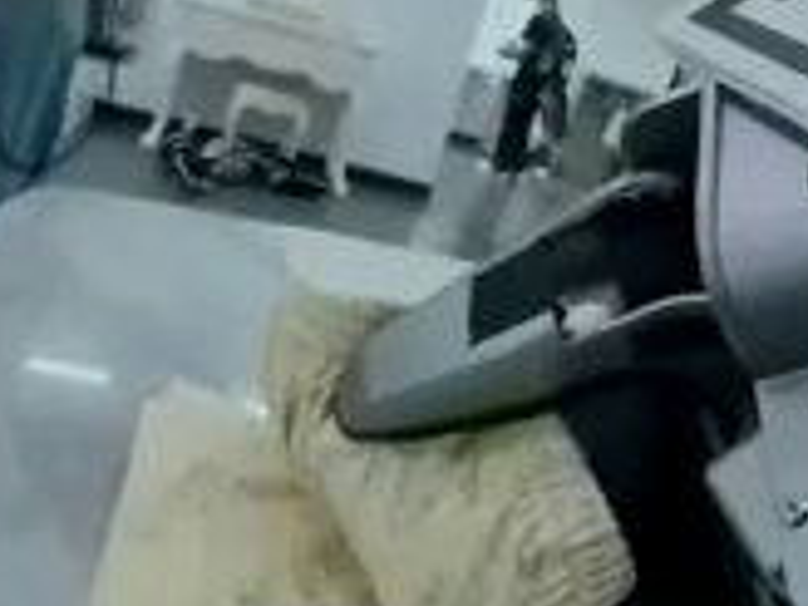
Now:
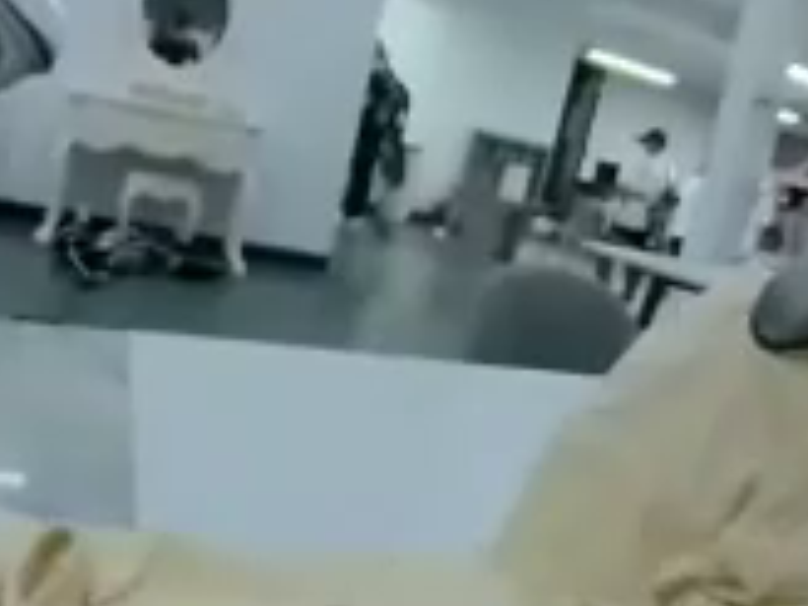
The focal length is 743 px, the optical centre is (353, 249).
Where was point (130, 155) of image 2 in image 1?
[241, 67]
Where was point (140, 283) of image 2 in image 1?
[243, 194]
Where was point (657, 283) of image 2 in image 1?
hidden
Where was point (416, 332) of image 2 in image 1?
hidden
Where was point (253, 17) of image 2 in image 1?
out of view
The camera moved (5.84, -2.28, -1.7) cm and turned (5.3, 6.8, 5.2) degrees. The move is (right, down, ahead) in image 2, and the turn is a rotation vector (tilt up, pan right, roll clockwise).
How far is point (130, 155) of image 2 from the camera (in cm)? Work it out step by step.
Match in image 1: (241, 67)
Lens distortion: small
With the camera's turn undone = (241, 67) rotated by (-5.3, -6.8, -5.2) degrees = (138, 150)
Disparity in x = 138 - 130 = 8 px, too small to triangulate
Depth by eye ≈ 352.8 cm
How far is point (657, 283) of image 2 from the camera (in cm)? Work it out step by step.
Match in image 1: hidden, so can't triangulate
Depth by eye ≈ 209.6 cm
